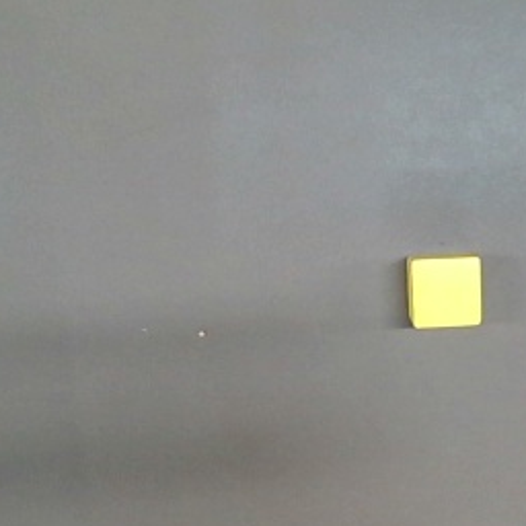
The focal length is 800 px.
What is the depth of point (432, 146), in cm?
59.9
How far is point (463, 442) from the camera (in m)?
0.65
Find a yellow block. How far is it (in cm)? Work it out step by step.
Location: (446, 292)
Edge pixels: (405, 292), (483, 292)
Size in the image = 483 - 405 = 78 px
Real size ≈ 5.6 cm
Distance from the camera = focal length * real size / size in the image = 800 * 5.6 / 78 = 57.4 cm
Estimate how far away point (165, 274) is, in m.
0.62
